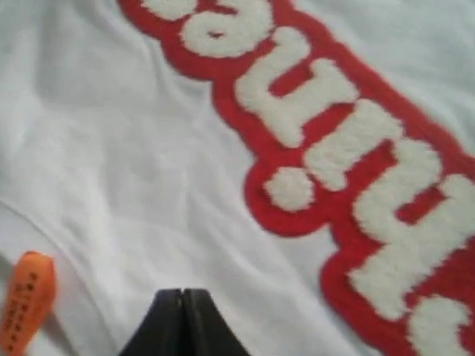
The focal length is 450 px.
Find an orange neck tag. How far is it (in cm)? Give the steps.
Location: (31, 288)
Opposite edges: (4, 308), (45, 319)
Size in pixels = sqrt((45 - 4)^2 + (319 - 308)^2) = 42 px
Real size: about 1.7 cm
Depth = focal length * real size / size in pixels = 450 * 1.7 / 42 = 18.2 cm
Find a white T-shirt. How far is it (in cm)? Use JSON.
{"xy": [46, 131], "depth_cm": 23.5}
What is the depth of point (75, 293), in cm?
19.6
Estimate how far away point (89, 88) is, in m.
0.238
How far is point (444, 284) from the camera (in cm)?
17.7
